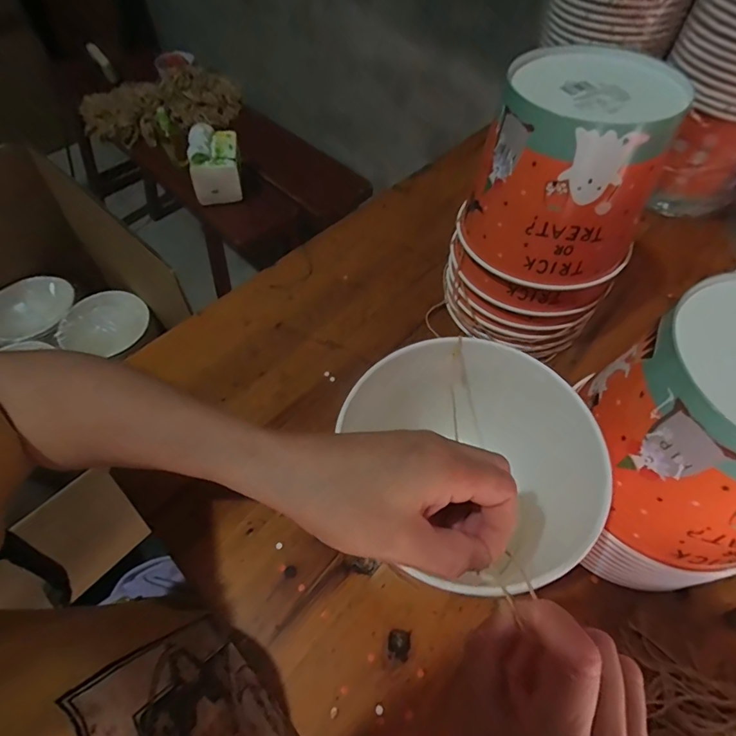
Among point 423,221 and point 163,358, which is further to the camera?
point 423,221

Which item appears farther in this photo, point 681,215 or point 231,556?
point 681,215

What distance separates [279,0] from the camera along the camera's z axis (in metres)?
1.070

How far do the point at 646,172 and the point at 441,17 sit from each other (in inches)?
26.73

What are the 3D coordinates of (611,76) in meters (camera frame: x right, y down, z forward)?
(0.190, -0.227, 0.340)

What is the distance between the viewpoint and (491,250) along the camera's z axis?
394 millimetres

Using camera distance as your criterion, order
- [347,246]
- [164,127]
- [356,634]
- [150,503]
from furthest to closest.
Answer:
[164,127]
[347,246]
[150,503]
[356,634]

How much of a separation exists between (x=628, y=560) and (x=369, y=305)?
343 millimetres

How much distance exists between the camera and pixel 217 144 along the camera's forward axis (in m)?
0.858

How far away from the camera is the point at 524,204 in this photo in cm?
34.7

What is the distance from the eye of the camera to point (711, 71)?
0.481 meters

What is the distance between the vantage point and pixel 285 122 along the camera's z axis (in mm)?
1132

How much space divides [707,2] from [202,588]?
76.2 centimetres

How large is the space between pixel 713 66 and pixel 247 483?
640mm

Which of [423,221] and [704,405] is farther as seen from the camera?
[423,221]

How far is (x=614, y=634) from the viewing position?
0.329m

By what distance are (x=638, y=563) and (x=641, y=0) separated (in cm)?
57.2

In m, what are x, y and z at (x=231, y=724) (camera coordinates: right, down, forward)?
(-0.086, 0.225, 0.275)

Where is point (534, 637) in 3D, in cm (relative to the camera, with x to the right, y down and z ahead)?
(7.4, 12.1, 19.5)

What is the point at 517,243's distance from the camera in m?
0.371

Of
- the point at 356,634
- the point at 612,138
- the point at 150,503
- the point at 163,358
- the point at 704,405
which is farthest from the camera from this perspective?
the point at 163,358

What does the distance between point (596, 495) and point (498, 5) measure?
910 millimetres

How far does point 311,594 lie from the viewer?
34.5cm
